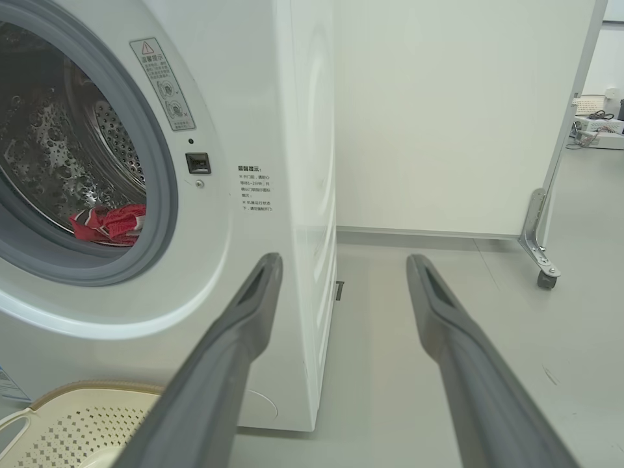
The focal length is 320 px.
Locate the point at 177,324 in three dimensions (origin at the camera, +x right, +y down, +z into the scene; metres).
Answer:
(-0.174, 0.117, 0.410)

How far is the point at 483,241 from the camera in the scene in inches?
44.32

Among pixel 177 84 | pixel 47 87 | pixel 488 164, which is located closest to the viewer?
pixel 177 84

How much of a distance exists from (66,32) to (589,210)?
1.83m

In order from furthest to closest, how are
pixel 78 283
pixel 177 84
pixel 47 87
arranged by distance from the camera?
pixel 47 87 > pixel 78 283 > pixel 177 84

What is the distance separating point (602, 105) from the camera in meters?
3.19

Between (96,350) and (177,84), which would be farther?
(96,350)

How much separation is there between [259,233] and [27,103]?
1.861ft

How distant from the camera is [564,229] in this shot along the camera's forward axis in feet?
3.94

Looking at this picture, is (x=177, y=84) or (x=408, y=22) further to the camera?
(x=408, y=22)

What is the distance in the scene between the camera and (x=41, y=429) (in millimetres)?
434

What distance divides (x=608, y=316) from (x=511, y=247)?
15.06 inches

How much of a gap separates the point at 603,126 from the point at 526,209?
120.30 inches

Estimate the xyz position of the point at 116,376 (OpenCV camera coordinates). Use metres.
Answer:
(-0.300, 0.218, 0.480)

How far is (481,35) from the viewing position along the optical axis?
785mm

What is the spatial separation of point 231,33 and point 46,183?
557 mm

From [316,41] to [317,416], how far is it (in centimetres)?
58.2

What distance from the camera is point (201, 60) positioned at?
0.27 m

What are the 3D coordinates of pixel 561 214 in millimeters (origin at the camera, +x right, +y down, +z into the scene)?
(1096, -89, 1333)

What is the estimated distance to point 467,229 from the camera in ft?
3.35

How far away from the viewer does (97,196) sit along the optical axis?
691 millimetres

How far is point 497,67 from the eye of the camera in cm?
81.0

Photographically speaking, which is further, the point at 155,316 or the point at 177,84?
the point at 155,316
